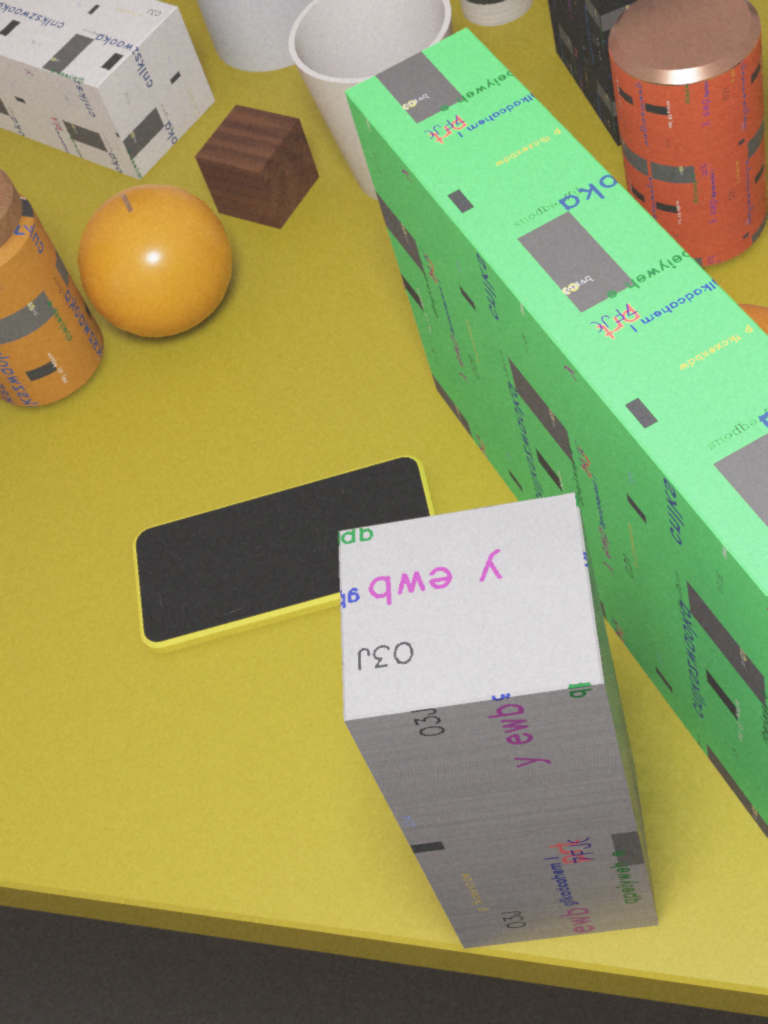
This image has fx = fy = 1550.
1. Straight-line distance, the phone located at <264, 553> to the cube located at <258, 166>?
0.224 meters
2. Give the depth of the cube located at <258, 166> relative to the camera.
0.809 meters
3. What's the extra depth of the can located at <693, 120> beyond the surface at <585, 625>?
0.241 meters
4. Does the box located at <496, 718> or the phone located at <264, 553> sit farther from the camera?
the phone
